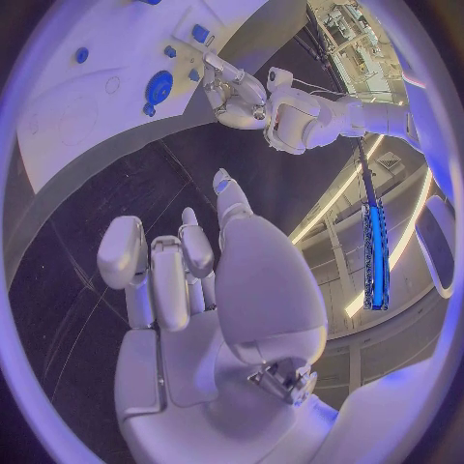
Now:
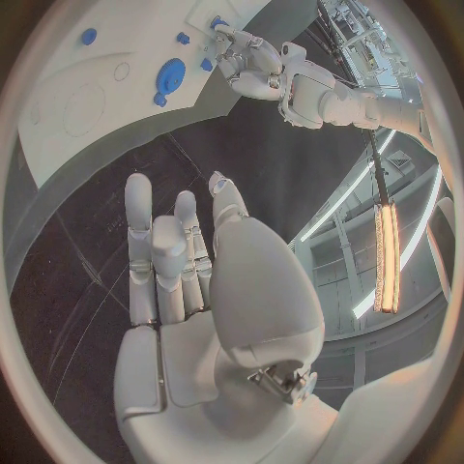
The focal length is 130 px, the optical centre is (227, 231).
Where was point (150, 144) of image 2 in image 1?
[141, 150]
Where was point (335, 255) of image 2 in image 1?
[327, 256]
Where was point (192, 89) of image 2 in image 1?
[181, 98]
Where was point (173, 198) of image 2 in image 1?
[164, 203]
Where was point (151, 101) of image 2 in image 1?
[140, 112]
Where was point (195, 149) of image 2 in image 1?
[186, 155]
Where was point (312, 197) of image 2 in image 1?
[302, 200]
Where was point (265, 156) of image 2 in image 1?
[254, 161]
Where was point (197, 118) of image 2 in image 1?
[186, 125]
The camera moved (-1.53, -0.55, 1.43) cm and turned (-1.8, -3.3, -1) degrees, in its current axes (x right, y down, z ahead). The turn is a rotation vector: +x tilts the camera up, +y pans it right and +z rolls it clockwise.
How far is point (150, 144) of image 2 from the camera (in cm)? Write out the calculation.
Same point in image 1: (141, 150)
Lens distortion: too large to triangulate
Depth ≈ 64.3 cm
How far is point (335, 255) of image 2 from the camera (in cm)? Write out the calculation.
Same point in image 1: (327, 256)
Lens distortion: too large to triangulate
Depth ≈ 221.5 cm
